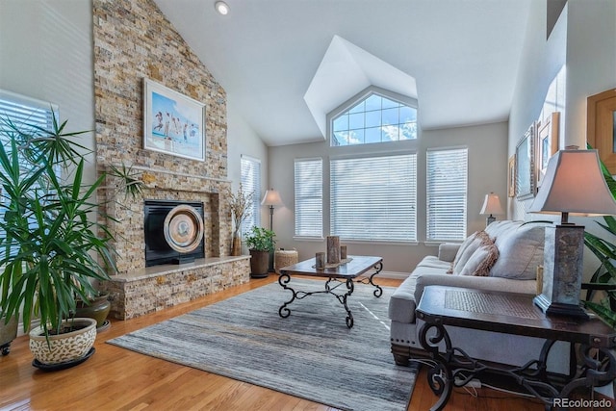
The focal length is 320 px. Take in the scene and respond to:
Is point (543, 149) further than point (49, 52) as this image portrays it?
No

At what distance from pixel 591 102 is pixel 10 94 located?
453 cm

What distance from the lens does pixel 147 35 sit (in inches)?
162

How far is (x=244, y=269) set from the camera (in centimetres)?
516

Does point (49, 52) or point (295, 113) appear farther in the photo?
point (295, 113)

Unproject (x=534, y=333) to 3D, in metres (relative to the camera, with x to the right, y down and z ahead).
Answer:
(1.01, 0.57, 1.43)

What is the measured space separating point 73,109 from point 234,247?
2.85 metres

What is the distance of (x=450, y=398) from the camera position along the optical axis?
1.97 metres

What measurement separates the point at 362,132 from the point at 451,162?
1.62 meters

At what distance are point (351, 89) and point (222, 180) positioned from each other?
9.06ft

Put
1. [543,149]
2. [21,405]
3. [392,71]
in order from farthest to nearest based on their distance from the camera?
[392,71] > [543,149] > [21,405]

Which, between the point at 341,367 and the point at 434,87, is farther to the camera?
the point at 434,87

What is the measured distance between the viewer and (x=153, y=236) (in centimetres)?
415

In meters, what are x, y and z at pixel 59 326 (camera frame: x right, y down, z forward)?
(-1.92, 0.94, 2.47)

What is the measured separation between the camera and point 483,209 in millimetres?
4457

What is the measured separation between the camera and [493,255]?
7.77 ft

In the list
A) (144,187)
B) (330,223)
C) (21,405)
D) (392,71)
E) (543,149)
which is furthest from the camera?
(330,223)

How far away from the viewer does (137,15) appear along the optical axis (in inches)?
157

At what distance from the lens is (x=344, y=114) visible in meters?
6.02

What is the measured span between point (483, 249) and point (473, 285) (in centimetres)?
57

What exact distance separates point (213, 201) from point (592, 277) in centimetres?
456

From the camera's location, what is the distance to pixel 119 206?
3658 millimetres

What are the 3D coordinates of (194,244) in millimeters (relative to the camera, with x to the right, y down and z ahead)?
(-1645, 560, 4645)
